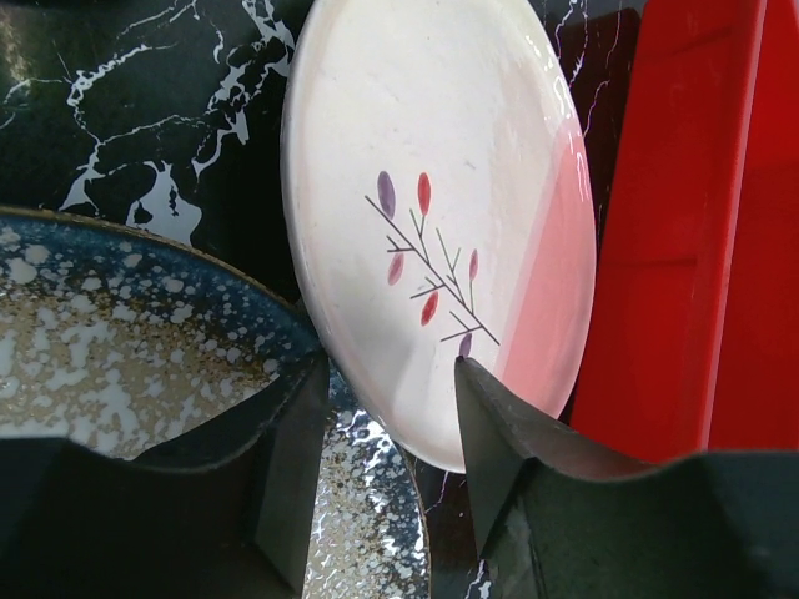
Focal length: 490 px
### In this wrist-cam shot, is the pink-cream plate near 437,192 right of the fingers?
Yes

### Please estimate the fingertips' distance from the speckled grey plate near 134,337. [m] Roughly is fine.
0.07 meters

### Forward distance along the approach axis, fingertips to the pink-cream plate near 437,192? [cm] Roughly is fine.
7 centimeters

